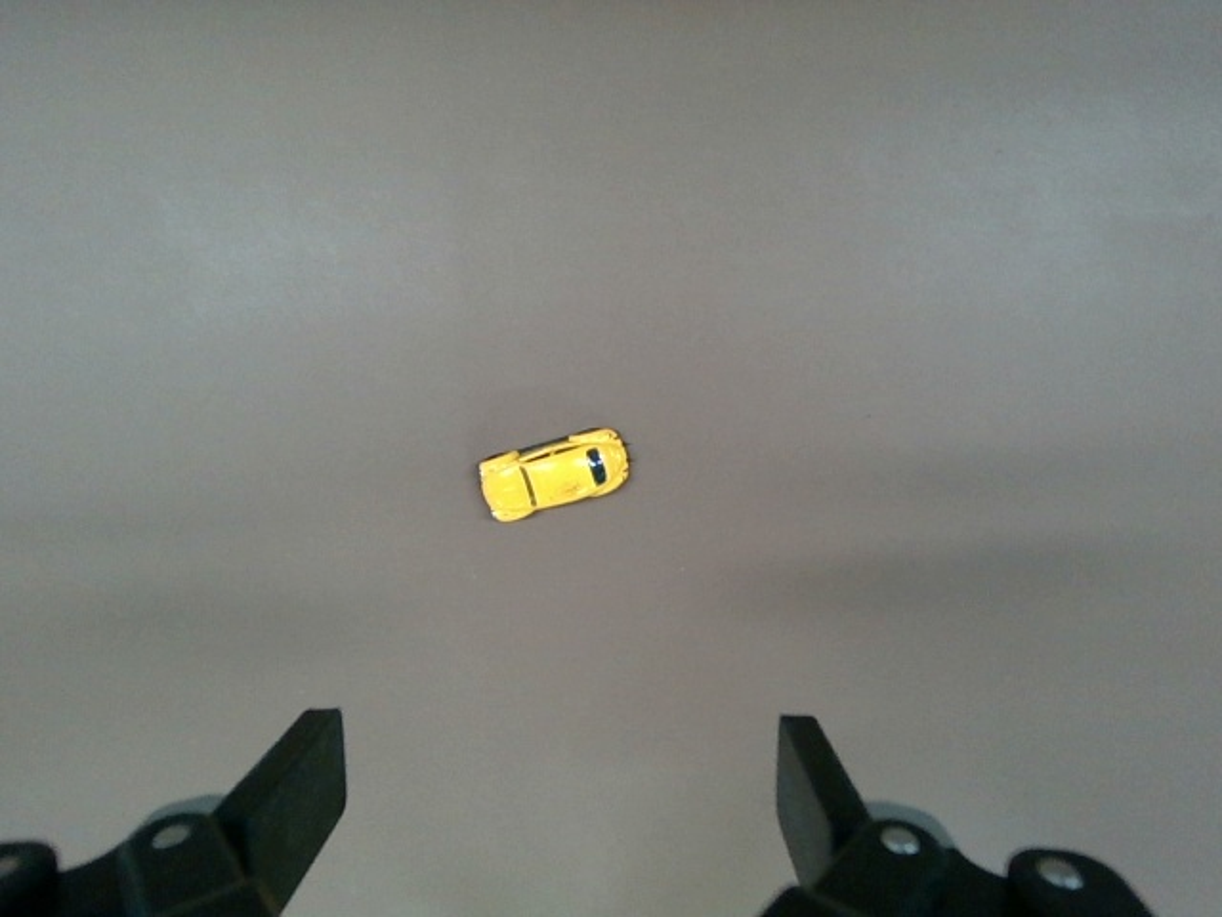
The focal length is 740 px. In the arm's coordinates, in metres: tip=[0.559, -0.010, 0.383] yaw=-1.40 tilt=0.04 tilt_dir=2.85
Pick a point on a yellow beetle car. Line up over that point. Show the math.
Yellow beetle car: pixel (583, 467)
Spot straight below the gripper: (605, 469)
Error right in the picture ≈ -0.015 m
Error up in the picture ≈ 0.003 m
Picture right, in the arm's axes = (cos(yaw), sin(yaw)) = (cos(-1.40), sin(-1.40)) = (0.170, -0.985)
Picture up, in the arm's axes = (-sin(yaw), cos(yaw)) = (0.985, 0.170)
Move = error right · picture right + error up · picture up = -0.015 · (0.170, -0.985) + 0.003 · (0.985, 0.170) = (0.000, 0.015) m
Goal = tip + move = (0.559, -0.010) + (0.000, 0.015) = (0.559, 0.005) m
Length of the move = √(0.000² + 0.015²) = 0.015 m
Already lined up (within 0.02 m)? 0.015 < 0.02, so yes
